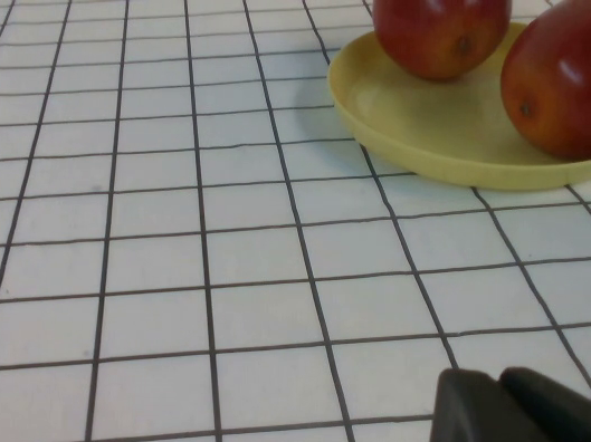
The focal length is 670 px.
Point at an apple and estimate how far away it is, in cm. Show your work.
Pixel: (438, 39)
Edges: (379, 40), (501, 40)
Span in the image = 501 − 379 = 122 px
True span ≈ 7.3 cm
Distance from the camera = focal length × true span / span in the image = 670 × 7.3 / 122 = 40.1 cm
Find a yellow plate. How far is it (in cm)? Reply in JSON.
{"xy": [450, 133], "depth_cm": 40.4}
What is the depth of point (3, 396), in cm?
27.5
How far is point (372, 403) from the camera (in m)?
0.267
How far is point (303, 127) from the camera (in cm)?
42.0
